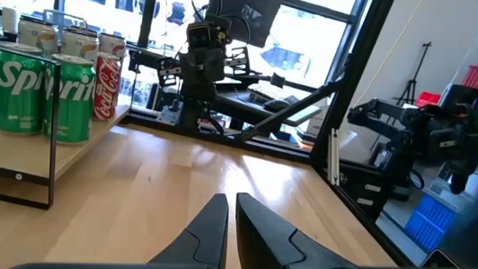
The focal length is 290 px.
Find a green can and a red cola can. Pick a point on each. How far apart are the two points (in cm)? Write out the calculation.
Green can: at (16, 70), depth ≈ 38.2 cm
Red cola can: at (108, 62), depth ≈ 52.9 cm
Offset in the image plane ≈ 9.4 cm
Depth offset = 52.9 - 38.2 = 14.7 cm
Distance = sqrt(offset in the image plane^2 + depth offset^2) = sqrt(9.4^2 + 14.7^2) = 17.4 cm
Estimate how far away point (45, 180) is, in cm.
34.3
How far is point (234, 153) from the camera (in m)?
0.724
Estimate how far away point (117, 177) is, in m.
0.473
